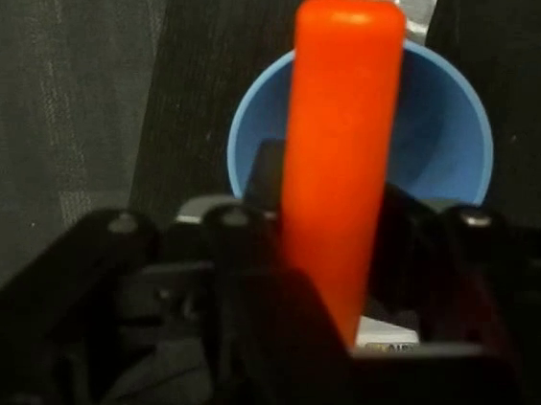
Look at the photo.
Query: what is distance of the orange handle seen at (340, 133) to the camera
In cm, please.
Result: approximately 13.1 centimeters
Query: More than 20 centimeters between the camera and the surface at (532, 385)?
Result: no
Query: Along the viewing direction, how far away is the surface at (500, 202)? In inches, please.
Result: approximately 14.0 inches
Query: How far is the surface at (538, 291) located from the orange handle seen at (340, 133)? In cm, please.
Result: approximately 4.5 centimeters
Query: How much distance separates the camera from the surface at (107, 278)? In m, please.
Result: approximately 0.108 meters
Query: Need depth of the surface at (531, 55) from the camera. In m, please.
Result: approximately 0.329 meters
